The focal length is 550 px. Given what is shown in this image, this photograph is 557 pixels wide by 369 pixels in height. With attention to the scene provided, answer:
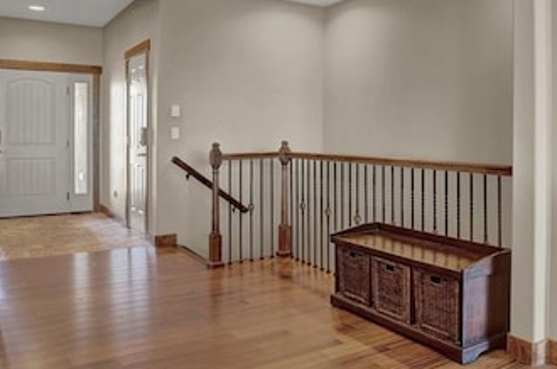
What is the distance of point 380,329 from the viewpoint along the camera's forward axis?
329cm

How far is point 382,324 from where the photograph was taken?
10.9 ft

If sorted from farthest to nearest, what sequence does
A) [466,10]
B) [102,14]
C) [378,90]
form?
1. [102,14]
2. [378,90]
3. [466,10]

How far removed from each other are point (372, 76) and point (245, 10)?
5.12 ft

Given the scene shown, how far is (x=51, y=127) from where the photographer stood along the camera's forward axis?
27.1 ft

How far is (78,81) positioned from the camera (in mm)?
8318

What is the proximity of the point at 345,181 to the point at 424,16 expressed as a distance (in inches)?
80.9

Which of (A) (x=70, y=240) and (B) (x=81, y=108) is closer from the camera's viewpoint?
(A) (x=70, y=240)

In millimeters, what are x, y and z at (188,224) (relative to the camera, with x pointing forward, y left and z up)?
(5888, 897, -401)

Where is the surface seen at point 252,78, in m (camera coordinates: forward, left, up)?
(6.07, 0.27, 1.17)

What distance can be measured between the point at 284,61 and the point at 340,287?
3284 millimetres

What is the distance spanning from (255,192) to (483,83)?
115 inches

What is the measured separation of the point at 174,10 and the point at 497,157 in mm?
3459

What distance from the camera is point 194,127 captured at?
581 centimetres

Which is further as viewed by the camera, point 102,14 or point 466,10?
point 102,14

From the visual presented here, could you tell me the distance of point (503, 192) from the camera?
13.9ft

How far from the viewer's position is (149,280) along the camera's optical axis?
456 cm

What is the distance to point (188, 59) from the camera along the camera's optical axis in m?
5.72

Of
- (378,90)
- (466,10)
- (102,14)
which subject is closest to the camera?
(466,10)

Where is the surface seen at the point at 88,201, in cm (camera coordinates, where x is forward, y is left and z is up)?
(848, 270, -22)

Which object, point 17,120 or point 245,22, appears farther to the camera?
point 17,120

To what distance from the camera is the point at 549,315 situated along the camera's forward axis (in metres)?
2.69

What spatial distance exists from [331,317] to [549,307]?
134 centimetres
